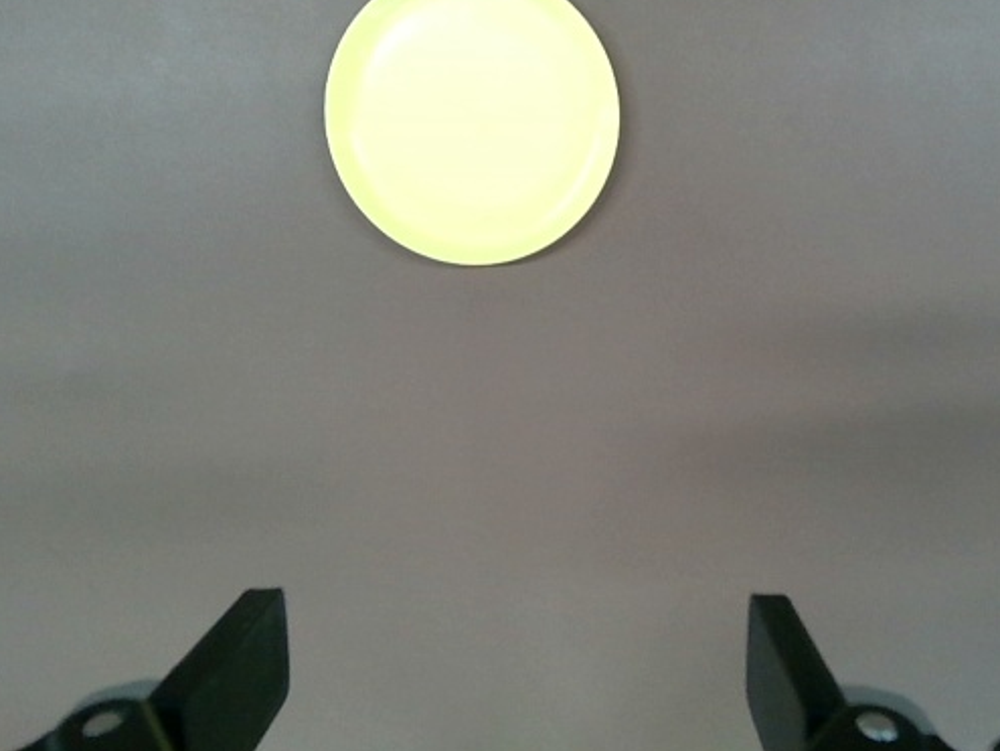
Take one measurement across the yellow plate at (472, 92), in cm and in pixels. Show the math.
Real size ≈ 18.4 cm
Edge pixels: (326, 113), (618, 113)
Size in the image = 618 − 326 = 292 px
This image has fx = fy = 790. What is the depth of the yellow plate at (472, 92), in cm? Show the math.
Distance from the camera = focal length × real size / size in the image = 790 × 18.4 / 292 = 49.8 cm
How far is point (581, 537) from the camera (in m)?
0.570
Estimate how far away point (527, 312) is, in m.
0.534
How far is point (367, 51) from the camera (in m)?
0.489
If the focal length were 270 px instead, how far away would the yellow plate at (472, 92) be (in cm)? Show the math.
Distance from the camera = focal length × real size / size in the image = 270 × 18.4 / 292 = 17.0 cm
